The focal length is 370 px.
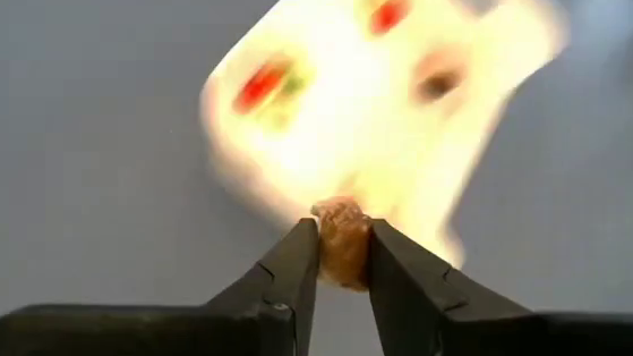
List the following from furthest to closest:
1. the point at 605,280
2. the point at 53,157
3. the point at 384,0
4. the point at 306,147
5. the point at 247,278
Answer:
the point at 605,280
the point at 384,0
the point at 306,147
the point at 53,157
the point at 247,278

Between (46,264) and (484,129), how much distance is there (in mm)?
257

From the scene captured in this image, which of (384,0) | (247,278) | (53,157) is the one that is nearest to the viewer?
(247,278)

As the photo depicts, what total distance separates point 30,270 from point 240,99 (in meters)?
0.138

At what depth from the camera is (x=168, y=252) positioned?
0.649 ft

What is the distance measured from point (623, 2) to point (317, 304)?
1.556ft

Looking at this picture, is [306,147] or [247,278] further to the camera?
[306,147]

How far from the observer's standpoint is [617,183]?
0.355 m

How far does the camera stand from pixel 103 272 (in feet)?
0.606

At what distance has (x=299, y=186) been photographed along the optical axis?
0.227 metres

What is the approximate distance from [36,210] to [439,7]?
282mm

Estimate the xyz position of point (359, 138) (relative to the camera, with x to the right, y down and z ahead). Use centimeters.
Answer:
(2.9, -2.6, 25.0)

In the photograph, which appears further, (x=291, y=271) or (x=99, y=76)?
(x=99, y=76)

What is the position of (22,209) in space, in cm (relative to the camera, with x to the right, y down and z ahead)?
(-14.8, 1.6, 17.6)

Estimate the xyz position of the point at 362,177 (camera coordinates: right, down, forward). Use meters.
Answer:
(0.030, 0.000, 0.245)

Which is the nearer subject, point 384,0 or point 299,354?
point 299,354

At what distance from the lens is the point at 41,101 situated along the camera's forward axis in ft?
0.615

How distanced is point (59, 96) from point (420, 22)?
24.8cm

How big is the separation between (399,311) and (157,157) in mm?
173

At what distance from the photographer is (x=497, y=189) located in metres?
0.296

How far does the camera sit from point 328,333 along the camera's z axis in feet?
0.735

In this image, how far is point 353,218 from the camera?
10.1 centimetres

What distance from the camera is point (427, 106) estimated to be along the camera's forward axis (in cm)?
27.7
